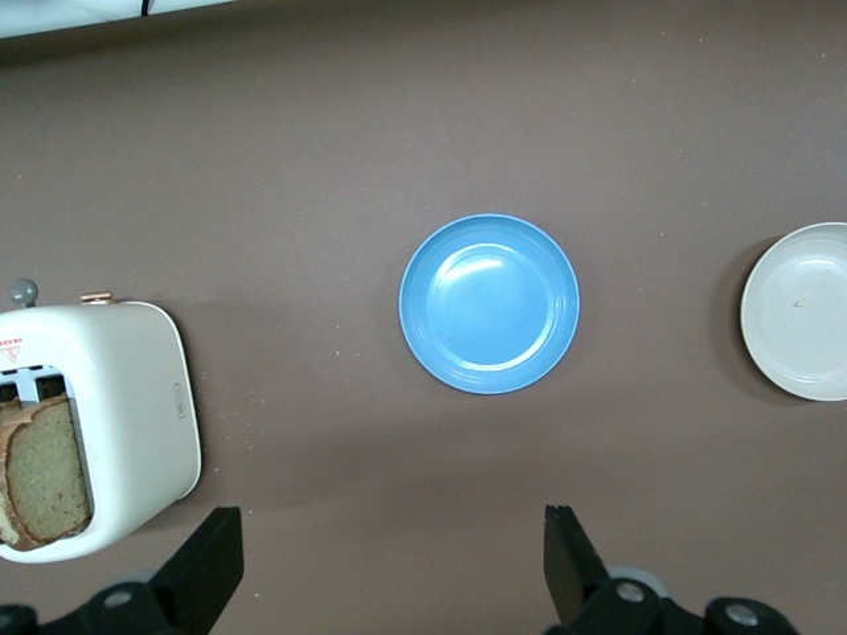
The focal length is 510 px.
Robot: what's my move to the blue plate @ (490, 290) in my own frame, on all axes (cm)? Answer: right by 8.0, up by 6.2 and forward by 42.4
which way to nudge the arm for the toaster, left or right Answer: left
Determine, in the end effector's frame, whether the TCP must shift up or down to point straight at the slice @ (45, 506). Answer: down
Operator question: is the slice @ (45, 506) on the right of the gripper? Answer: no
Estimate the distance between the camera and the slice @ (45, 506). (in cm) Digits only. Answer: 39.9
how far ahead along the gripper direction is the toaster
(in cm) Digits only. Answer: 30.2
